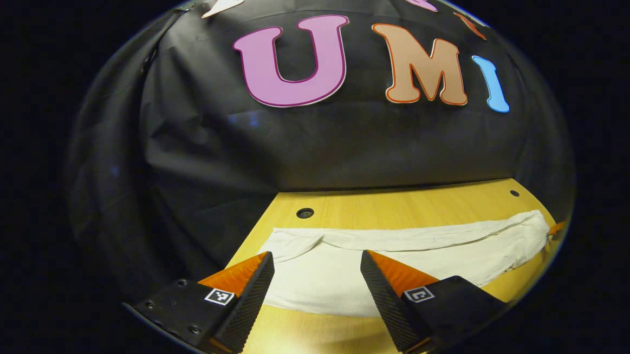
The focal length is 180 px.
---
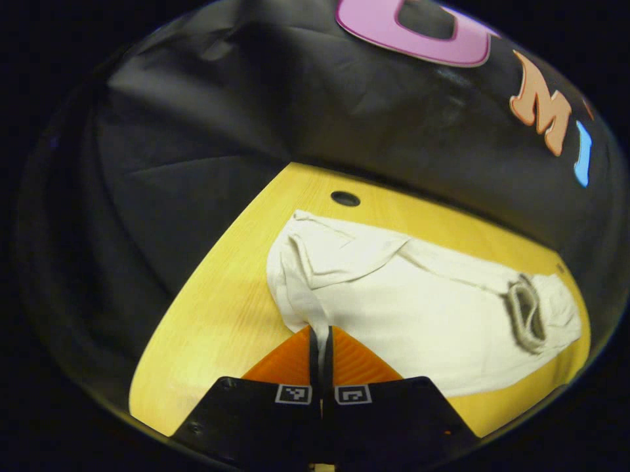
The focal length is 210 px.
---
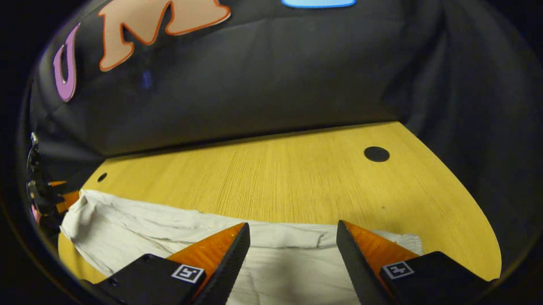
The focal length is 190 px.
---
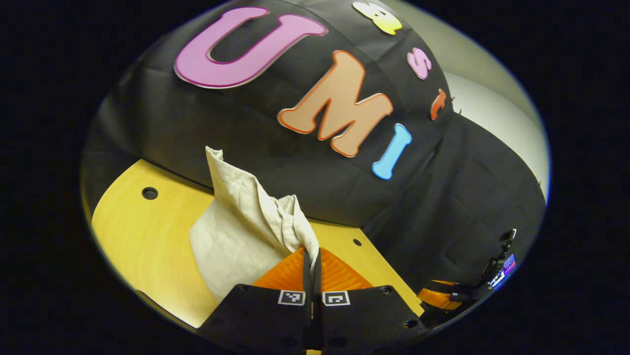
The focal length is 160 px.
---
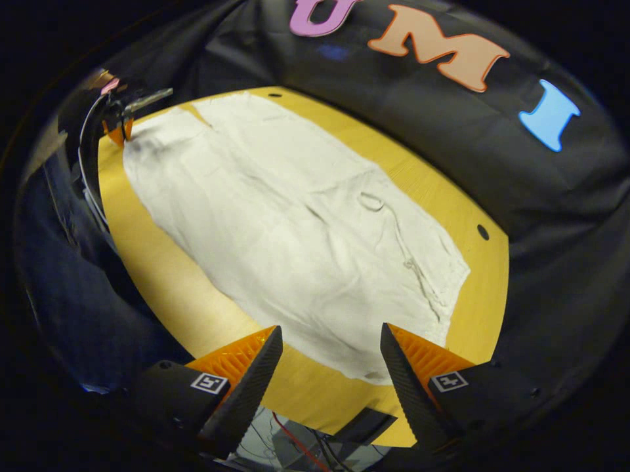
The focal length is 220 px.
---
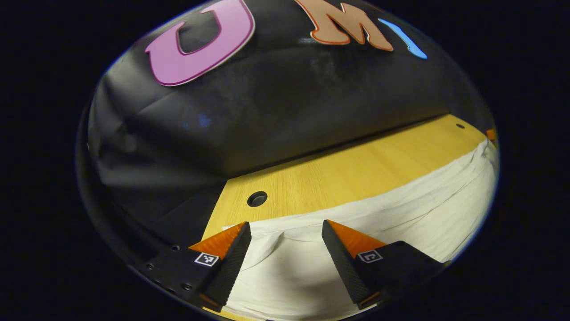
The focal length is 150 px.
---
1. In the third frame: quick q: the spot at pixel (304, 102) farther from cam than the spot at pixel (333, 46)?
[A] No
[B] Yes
B
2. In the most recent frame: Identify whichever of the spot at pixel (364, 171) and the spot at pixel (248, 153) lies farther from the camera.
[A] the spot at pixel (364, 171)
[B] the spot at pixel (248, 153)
B
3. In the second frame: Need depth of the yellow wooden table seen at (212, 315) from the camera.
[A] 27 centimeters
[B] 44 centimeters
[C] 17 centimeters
C
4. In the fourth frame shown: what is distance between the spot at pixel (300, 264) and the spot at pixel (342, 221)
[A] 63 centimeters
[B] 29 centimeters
A
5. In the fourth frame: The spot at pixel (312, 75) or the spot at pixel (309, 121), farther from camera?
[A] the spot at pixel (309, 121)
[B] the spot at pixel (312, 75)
A
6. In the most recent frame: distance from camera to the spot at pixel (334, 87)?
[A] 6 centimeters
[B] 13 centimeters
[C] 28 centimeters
C
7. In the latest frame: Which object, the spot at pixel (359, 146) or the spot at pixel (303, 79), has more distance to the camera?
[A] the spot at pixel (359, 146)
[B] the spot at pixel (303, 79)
A
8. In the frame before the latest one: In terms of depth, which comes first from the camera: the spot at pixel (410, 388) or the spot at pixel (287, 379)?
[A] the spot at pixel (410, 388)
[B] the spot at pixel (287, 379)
A
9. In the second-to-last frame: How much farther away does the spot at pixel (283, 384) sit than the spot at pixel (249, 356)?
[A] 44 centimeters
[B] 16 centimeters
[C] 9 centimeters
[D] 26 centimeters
C
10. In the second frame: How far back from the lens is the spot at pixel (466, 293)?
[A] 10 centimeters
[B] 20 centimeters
B
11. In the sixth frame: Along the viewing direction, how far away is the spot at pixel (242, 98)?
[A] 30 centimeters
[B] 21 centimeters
A
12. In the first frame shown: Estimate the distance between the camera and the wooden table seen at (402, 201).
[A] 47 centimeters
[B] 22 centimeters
A
